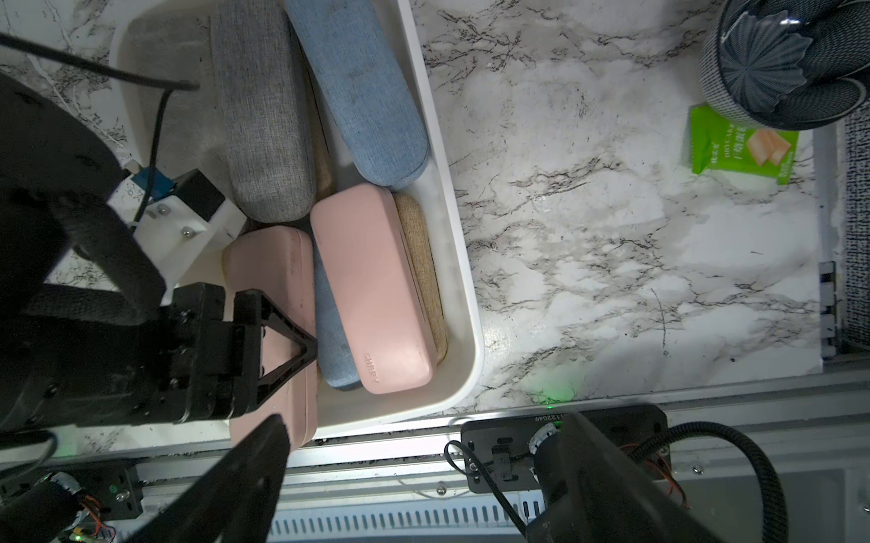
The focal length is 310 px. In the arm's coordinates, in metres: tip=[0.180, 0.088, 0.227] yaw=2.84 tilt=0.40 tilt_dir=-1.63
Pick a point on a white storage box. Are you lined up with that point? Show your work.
White storage box: at (355, 410)
Where the gripper would land: (449, 301)
Gap right in the picture ≈ -0.082 m
Gap up in the picture ≈ -0.083 m
Picture right, in the arm's axes = (cos(yaw), sin(yaw)) = (cos(2.84), sin(2.84)) = (-0.955, 0.297)
Picture up, in the arm's axes = (-sin(yaw), cos(yaw)) = (-0.297, -0.955)
Move = gap right * picture right + gap up * picture up = -0.082 * (-0.955, 0.297) + (-0.083) * (-0.297, -0.955) = (0.103, 0.055) m
Goal = tip + move = (0.180, 0.088) + (0.103, 0.055) = (0.283, 0.143) m
Length of the move = sqrt(0.103^2 + 0.055^2) = 0.117 m
Lined up (within 0.02 m)? 0.117 >= 0.02, so no
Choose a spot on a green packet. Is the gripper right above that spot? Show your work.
Green packet: at (732, 148)
Where the gripper would land: (449, 301)
Gap right in the picture ≈ 0.240 m
Gap up in the picture ≈ 0.131 m
Picture right, in the arm's axes = (cos(yaw), sin(yaw)) = (cos(2.84), sin(2.84)) = (-0.955, 0.297)
Picture up, in the arm's axes = (-sin(yaw), cos(yaw)) = (-0.297, -0.955)
Move = gap right * picture right + gap up * picture up = 0.240 * (-0.955, 0.297) + 0.131 * (-0.297, -0.955) = (-0.268, -0.054) m
Goal = tip + move = (0.180, 0.088) + (-0.268, -0.054) = (-0.088, 0.034) m
Length of the move = sqrt((-0.268)^2 + (-0.054)^2) = 0.273 m
Lined up (within 0.02 m)? 0.273 >= 0.02, so no
